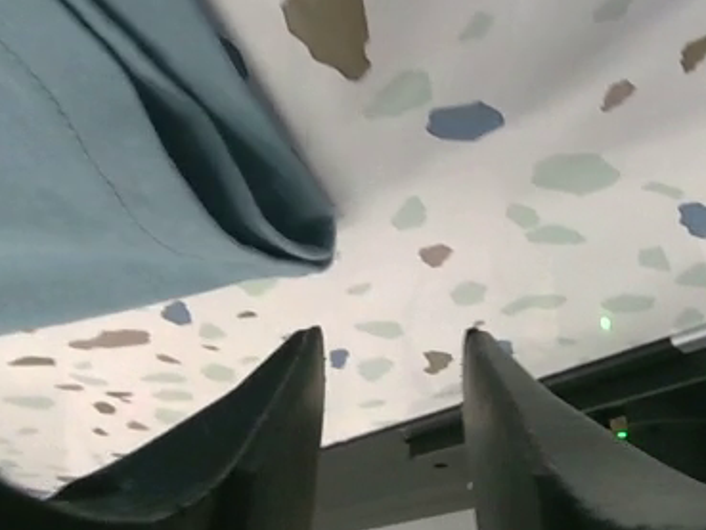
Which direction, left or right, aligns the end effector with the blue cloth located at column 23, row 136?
Left, I think.

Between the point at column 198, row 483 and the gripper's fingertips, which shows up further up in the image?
The gripper's fingertips are further up in the image.

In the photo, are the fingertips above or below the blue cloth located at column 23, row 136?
The fingertips appear below the blue cloth located at column 23, row 136 in the photo.

